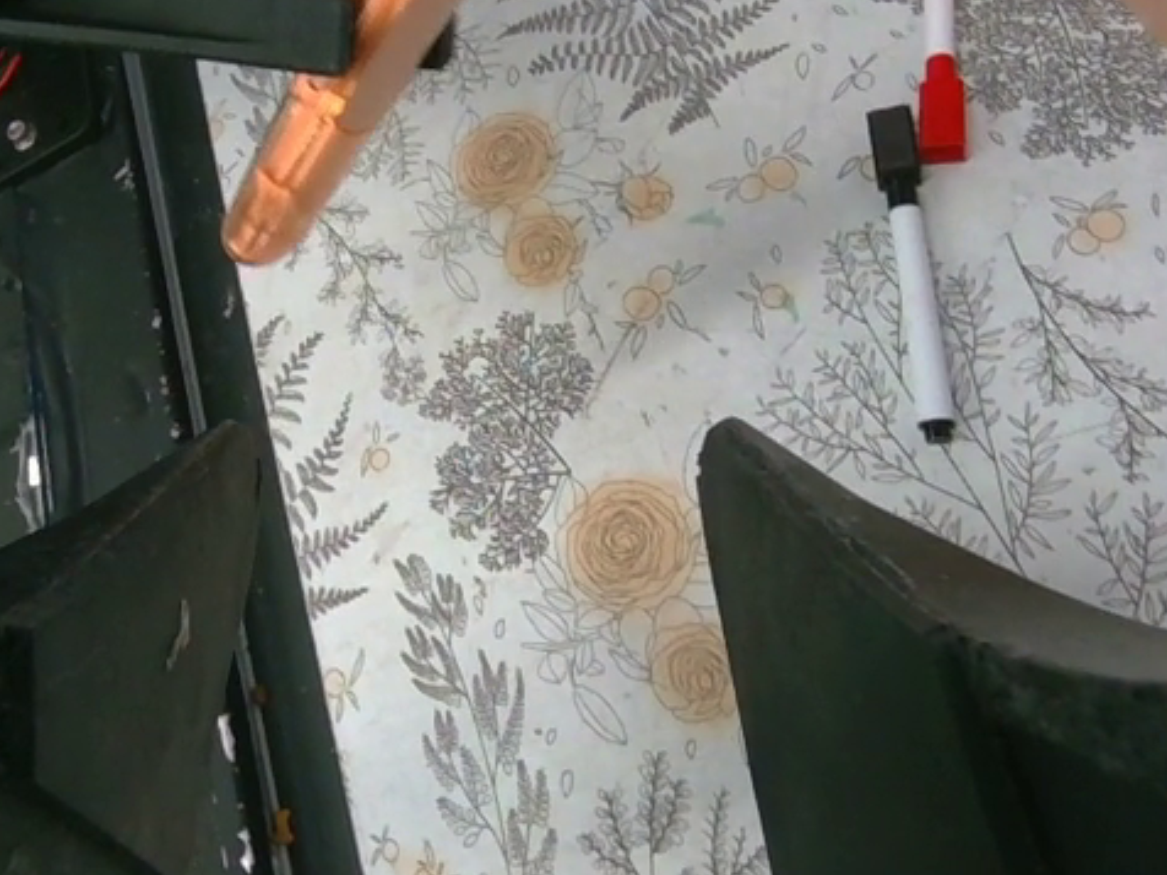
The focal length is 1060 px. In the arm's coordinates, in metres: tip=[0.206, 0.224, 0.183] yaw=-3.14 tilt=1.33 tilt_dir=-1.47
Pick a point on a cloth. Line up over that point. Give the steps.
Cloth: at (587, 525)
Spot straight below the gripper: (722, 627)
Gap right in the image ≈ -0.038 m
Gap up in the image ≈ 0.032 m
Image right, in the arm's axes = (cos(yaw), sin(yaw)) = (cos(-3.14), sin(-3.14)) = (-1.000, -0.002)
Image up, in the arm's axes = (-sin(yaw), cos(yaw)) = (0.002, -1.000)
Move = gap right × image right + gap up × image up = -0.038 × (-1.000, -0.002) + 0.032 × (0.002, -1.000) = (0.038, -0.032) m
Target = tip + move = (0.206, 0.224) + (0.038, -0.032) = (0.244, 0.192) m
Distance to move = √(0.038² + (-0.032)²) = 0.050 m
Lined up already (within 0.02 m)? 0.050 ≥ 0.02, so no
